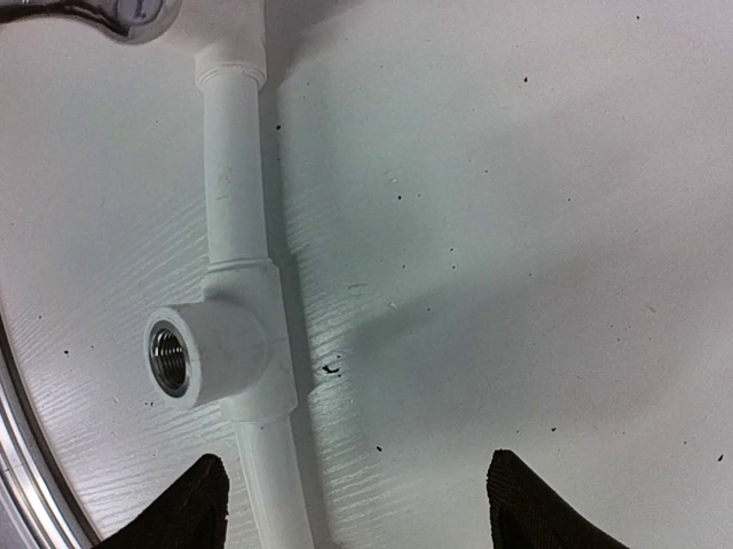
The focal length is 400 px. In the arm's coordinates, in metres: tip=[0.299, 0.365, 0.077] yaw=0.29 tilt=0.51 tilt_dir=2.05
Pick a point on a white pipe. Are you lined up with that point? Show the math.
White pipe: pixel (266, 443)
Where the gripper would land: (382, 395)
Offset right in the image: about -0.046 m
Offset up in the image: about -0.015 m
Image right, in the arm's axes = (cos(yaw), sin(yaw)) = (cos(0.29), sin(0.29)) = (0.958, 0.286)
Image up, in the arm's axes = (-sin(yaw), cos(yaw)) = (-0.286, 0.958)
Move = offset right * image right + offset up * image up = -0.046 * (0.958, 0.286) + (-0.015) * (-0.286, 0.958) = (-0.040, -0.028) m
Goal = tip + move = (0.299, 0.365) + (-0.040, -0.028) = (0.259, 0.337) m
Length of the move = sqrt((-0.040)^2 + (-0.028)^2) = 0.049 m
Lined up (within 0.02 m)? 0.049 >= 0.02, so no
